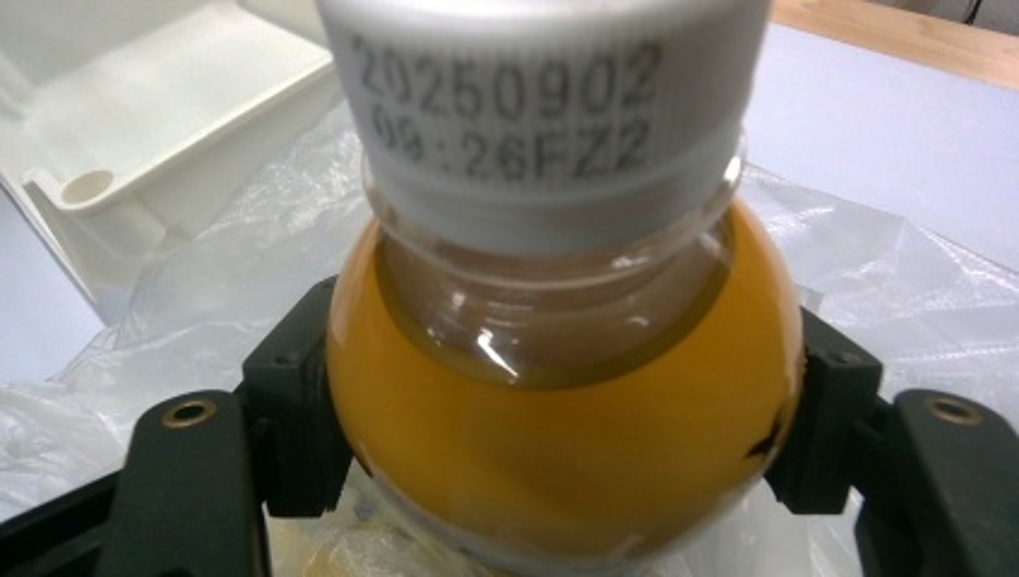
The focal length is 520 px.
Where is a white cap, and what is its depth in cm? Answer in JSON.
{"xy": [549, 109], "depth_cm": 4.3}
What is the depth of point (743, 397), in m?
0.07
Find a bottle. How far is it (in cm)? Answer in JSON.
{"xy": [563, 342], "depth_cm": 6.5}
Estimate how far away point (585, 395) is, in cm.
6.4
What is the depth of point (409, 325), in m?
0.07
